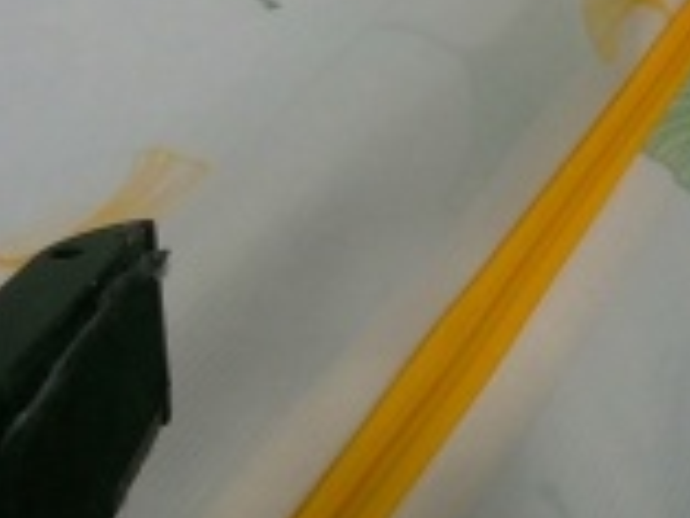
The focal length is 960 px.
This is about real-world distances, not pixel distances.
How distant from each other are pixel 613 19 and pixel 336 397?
108mm

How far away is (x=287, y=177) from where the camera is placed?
0.591ft

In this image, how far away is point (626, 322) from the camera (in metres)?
0.163

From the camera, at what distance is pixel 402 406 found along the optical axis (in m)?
0.155

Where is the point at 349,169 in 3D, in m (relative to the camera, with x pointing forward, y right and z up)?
(0.180, 0.001, 0.017)

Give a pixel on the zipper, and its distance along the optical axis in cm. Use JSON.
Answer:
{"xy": [533, 248], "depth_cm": 17.1}

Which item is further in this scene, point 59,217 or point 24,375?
point 59,217

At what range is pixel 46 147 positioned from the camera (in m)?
0.189

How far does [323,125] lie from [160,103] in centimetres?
3.4

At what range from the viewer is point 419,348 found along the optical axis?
0.161m

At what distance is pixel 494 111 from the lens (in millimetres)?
188

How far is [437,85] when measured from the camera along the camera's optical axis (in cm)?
19.2

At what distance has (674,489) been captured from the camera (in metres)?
0.146

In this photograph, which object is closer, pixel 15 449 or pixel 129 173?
pixel 15 449

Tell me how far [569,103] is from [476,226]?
0.038 m

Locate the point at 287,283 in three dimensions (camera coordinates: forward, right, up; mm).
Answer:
(167, -9, -4)

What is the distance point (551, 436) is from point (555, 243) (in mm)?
38
